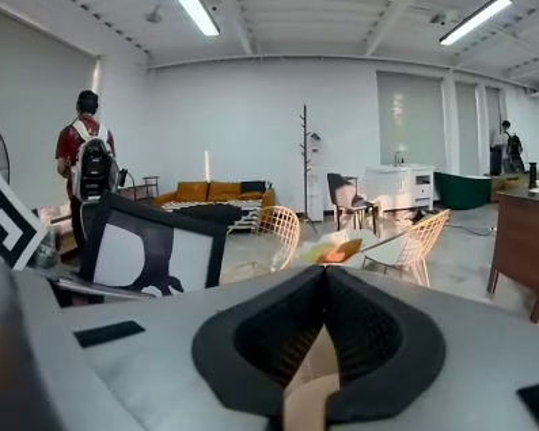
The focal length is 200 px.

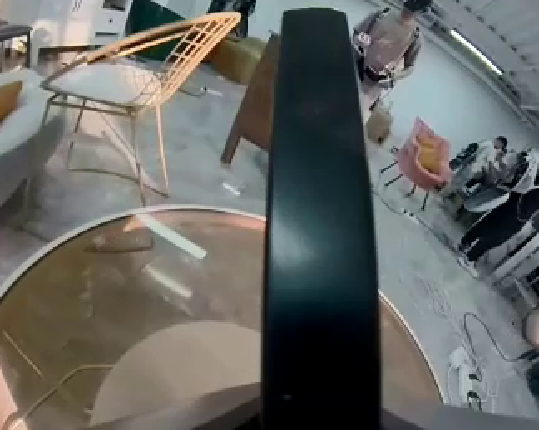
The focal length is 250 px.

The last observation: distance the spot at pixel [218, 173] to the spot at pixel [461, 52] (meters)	5.46
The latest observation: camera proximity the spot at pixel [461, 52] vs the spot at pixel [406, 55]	spot at pixel [406, 55]
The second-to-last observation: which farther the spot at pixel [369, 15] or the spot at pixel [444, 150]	spot at pixel [444, 150]
